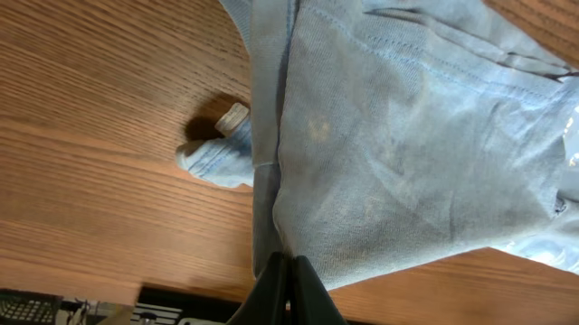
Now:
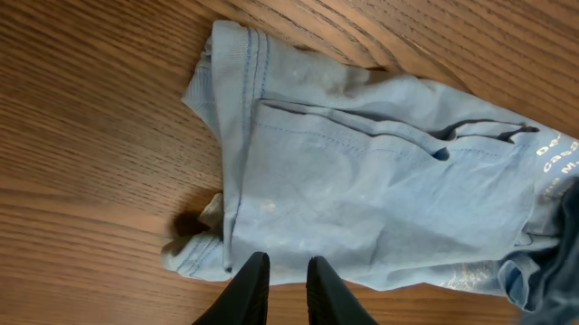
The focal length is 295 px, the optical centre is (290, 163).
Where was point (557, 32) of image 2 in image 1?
out of view
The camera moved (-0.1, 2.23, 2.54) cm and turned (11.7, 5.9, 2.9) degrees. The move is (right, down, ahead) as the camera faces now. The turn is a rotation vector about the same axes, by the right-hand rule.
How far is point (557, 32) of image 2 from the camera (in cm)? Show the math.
In image 1: out of view, so can't triangulate
Depth by eye ≈ 17.1 cm
